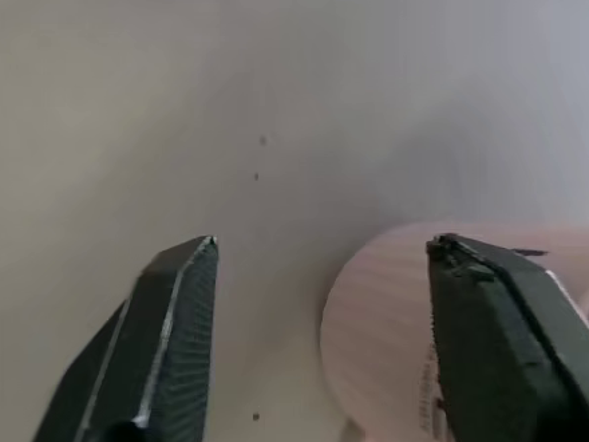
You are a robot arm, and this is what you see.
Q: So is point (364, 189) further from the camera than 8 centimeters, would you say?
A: yes
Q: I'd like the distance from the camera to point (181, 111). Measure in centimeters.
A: 16.8 centimeters, roughly.
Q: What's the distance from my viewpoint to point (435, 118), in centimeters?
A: 20.3 centimeters.
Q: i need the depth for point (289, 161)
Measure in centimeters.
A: It's about 17.9 centimeters away.
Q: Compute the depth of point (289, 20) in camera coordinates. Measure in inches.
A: It's roughly 7.3 inches from the lens.
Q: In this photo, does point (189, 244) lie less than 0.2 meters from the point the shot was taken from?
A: yes
